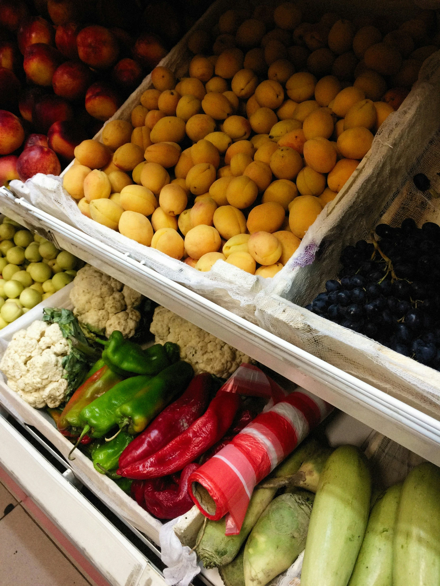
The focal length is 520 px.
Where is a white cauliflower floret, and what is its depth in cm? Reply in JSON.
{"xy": [196, 344], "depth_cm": 79.9}
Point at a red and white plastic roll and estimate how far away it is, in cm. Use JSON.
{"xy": [256, 446], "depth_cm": 62.0}
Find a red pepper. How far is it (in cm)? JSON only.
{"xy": [189, 440], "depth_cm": 68.1}
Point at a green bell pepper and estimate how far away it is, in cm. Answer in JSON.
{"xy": [137, 356], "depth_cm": 78.5}
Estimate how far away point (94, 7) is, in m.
0.913
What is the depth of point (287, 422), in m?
0.641
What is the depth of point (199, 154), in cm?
69.8
